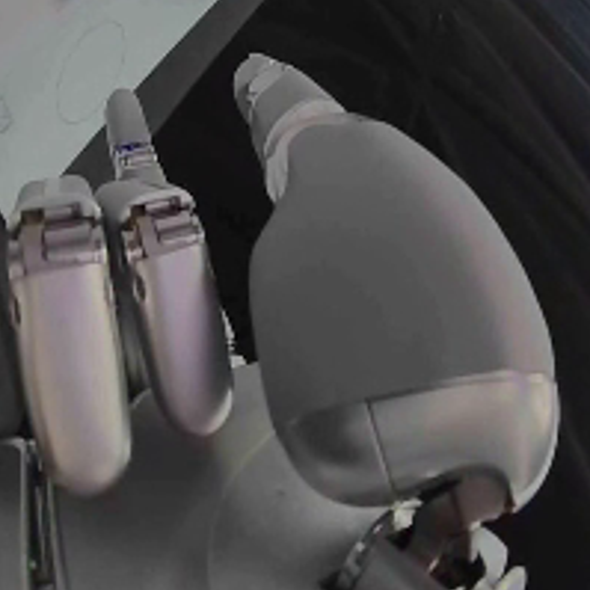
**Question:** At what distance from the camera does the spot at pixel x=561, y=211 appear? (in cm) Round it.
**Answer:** 110 cm.

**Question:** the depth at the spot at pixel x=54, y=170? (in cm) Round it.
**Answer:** 22 cm.

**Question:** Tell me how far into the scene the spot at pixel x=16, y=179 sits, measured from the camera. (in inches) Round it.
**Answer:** 8 in.

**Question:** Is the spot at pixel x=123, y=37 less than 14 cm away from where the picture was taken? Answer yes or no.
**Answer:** No.

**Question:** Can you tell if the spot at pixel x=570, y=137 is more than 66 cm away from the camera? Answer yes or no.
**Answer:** Yes.

